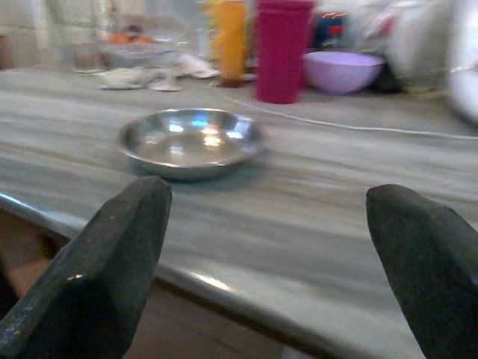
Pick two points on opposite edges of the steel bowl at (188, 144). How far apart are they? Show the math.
Physical span ~ 14.8 cm
Edge pixels: (120, 144), (261, 144)
Span in the image = 261 - 120 = 141 px
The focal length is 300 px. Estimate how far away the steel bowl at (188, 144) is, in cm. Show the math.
Distance = focal length * physical span / span in the image = 300 * 14.8 / 141 = 31.5 cm
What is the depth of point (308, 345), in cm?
17.1
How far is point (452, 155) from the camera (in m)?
0.365
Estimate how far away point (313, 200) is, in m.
0.278
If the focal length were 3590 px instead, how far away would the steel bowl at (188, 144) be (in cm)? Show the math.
Distance = focal length * physical span / span in the image = 3590 * 14.8 / 141 = 376.8 cm
